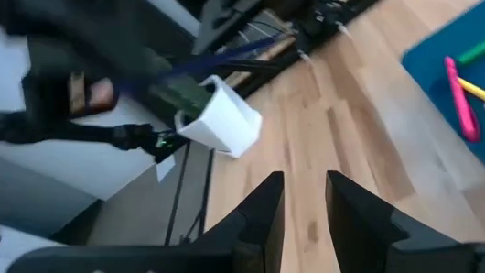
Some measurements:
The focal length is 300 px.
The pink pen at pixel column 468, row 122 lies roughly 32.6cm from the fingertips.
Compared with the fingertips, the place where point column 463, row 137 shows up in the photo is higher.
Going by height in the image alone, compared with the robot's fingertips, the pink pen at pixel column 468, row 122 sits higher.
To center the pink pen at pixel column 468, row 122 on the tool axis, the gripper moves 21.4cm to the right and 5.7cm down.
